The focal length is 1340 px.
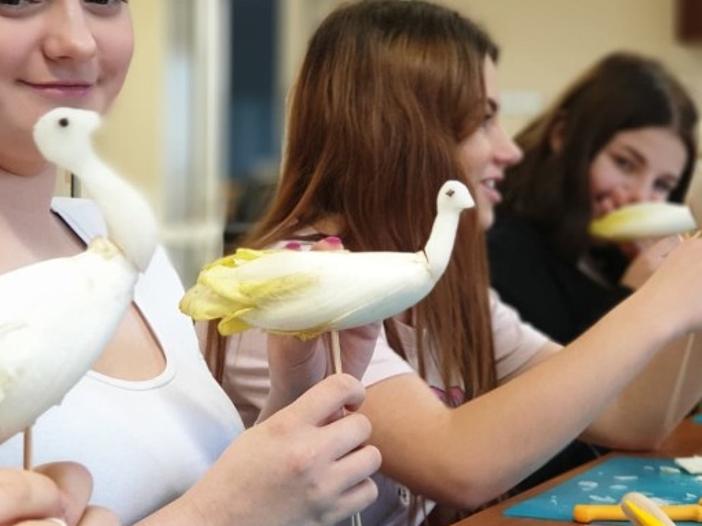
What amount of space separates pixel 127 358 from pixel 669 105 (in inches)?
57.3

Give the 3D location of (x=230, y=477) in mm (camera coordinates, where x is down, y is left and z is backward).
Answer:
(151, 85, -956)

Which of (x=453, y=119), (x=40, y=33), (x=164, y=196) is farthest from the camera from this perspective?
(x=164, y=196)

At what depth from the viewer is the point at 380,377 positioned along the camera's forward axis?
4.36 feet

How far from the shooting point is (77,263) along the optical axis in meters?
0.71

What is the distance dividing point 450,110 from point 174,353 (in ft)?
1.70

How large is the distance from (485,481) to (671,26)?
330cm

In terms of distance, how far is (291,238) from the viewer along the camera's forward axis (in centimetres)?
142

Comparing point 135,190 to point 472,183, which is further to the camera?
point 472,183

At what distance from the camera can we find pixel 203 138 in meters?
6.91

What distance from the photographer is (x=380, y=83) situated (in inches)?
58.9

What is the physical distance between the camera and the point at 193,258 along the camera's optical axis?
21.3ft

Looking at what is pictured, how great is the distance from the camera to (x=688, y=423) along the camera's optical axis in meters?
1.85

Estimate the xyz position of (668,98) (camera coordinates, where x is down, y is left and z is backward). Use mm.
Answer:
(-287, -553, -2328)

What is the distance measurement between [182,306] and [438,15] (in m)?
0.71

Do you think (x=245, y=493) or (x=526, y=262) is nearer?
(x=245, y=493)

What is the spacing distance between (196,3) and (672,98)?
503 centimetres

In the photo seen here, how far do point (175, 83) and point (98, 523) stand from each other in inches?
250

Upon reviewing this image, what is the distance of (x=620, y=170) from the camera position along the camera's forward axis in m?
2.30

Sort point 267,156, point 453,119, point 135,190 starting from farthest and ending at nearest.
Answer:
point 267,156 → point 453,119 → point 135,190

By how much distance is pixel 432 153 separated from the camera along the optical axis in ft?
4.86

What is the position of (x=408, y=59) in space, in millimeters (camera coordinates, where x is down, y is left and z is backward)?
(-230, -65, -1518)
